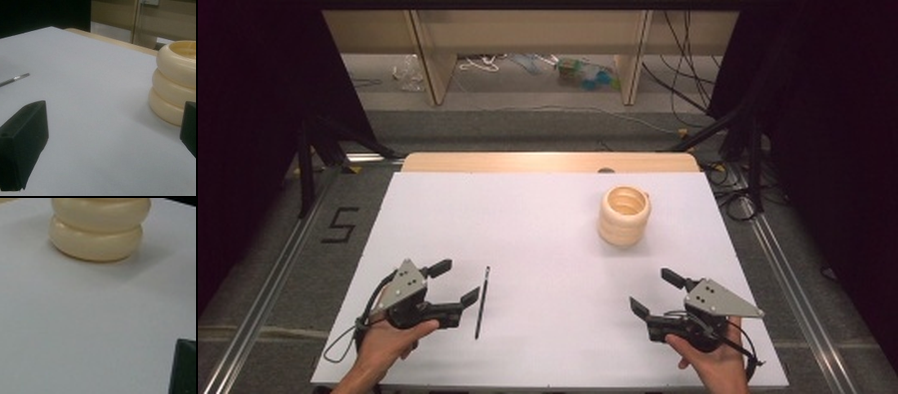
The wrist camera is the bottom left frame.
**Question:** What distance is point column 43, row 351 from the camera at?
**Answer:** 276 millimeters from the camera.

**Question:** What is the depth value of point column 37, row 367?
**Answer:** That's 260 millimeters.

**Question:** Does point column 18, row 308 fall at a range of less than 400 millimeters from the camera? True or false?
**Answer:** True

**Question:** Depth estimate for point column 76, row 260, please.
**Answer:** 418 millimeters or so.

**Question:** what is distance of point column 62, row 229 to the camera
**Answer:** Estimated at 406 millimeters.

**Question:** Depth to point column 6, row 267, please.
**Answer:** Estimated at 379 millimeters.

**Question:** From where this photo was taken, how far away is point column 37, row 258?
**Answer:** Around 407 millimeters.

